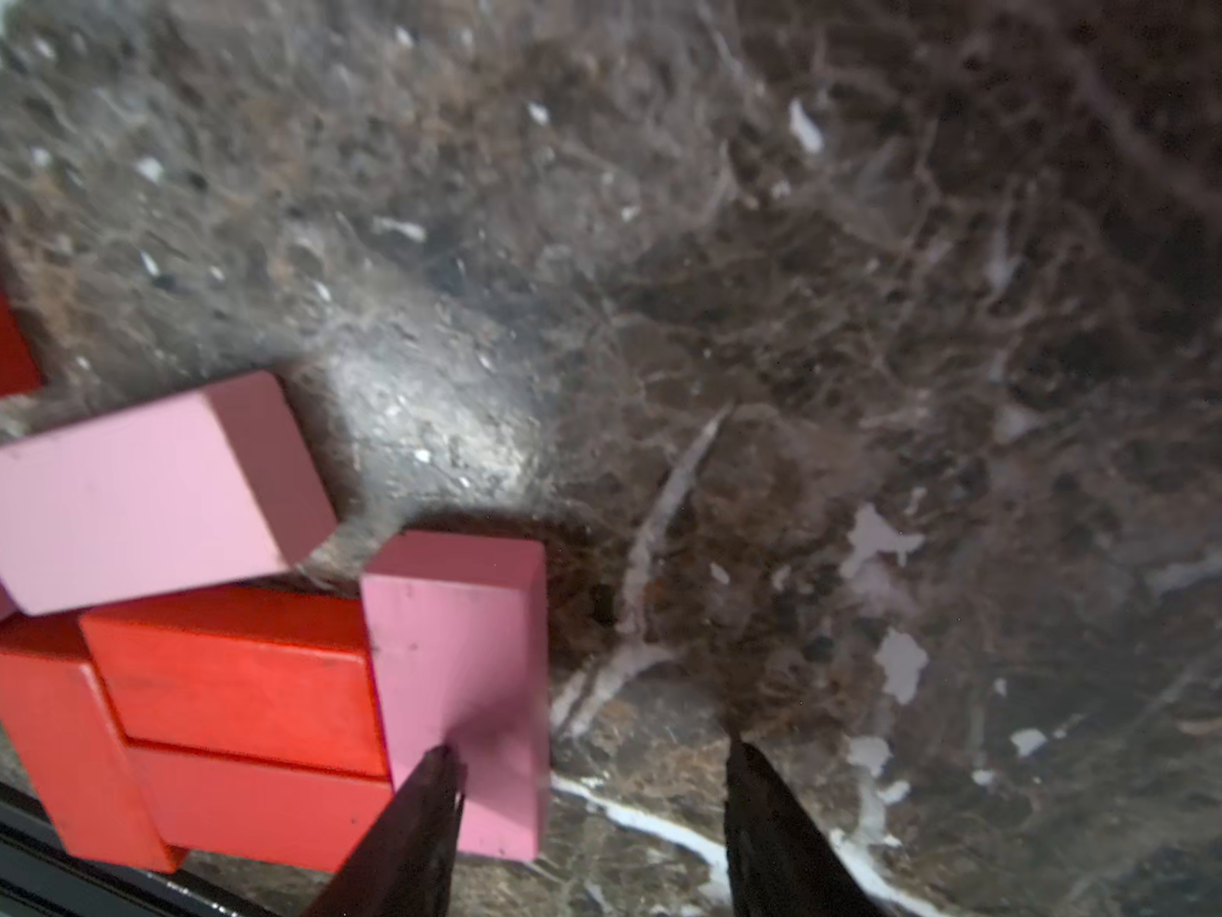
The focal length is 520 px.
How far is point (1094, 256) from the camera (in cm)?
6.8
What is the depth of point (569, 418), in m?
0.09
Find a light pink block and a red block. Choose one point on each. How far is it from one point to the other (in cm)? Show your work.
Light pink block: at (161, 497), depth ~ 8.5 cm
Red block: at (28, 657), depth ~ 10.4 cm
Gap across the image ~ 5.3 cm
Depth gap = 10.4 - 8.5 = 1.9 cm
Distance = sqrt(gap across the image**2 + depth gap**2) = sqrt(5.3**2 + 1.9**2) = 5.6 cm
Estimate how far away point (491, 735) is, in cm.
9.4
